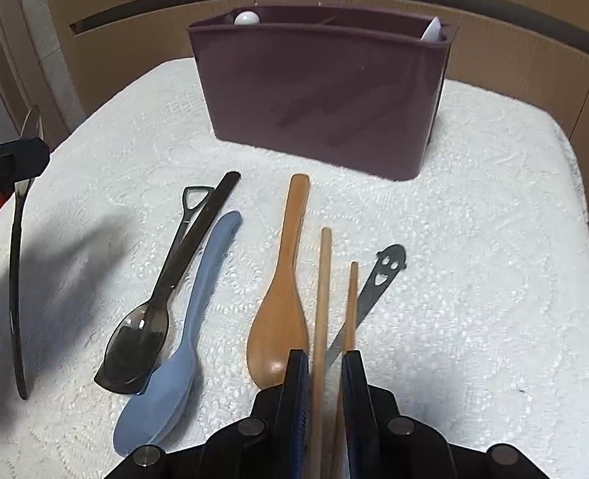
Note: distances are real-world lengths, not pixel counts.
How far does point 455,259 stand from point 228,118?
0.20m

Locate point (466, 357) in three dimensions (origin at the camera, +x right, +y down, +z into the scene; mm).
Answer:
(84, 57, 146)

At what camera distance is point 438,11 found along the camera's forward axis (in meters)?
0.30

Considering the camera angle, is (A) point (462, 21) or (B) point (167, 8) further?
(B) point (167, 8)

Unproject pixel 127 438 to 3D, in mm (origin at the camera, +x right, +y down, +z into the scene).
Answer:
(-77, 85, 120)

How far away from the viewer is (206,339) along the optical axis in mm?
167

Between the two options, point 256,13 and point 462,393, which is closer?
point 462,393

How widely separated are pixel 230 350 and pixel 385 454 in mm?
109

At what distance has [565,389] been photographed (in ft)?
0.41

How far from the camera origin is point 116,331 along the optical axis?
17.2cm

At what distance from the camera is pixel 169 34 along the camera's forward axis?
1.505 feet

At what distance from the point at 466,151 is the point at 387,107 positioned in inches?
4.16

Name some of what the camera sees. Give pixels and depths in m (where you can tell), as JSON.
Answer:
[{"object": "white lace cloth", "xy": [464, 255]}, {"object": "smiley-face handle", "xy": [378, 278], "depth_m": 0.182}, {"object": "wooden spoon", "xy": [284, 294], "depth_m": 0.175}, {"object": "dark translucent spoon", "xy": [165, 294], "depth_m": 0.183}, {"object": "blue spoon", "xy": [181, 355], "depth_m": 0.157}]

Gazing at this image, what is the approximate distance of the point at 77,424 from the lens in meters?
0.14

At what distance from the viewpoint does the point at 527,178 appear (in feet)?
0.76

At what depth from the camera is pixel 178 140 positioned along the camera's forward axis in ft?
0.97

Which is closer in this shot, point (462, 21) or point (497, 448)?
point (497, 448)

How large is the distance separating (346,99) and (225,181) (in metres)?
0.10
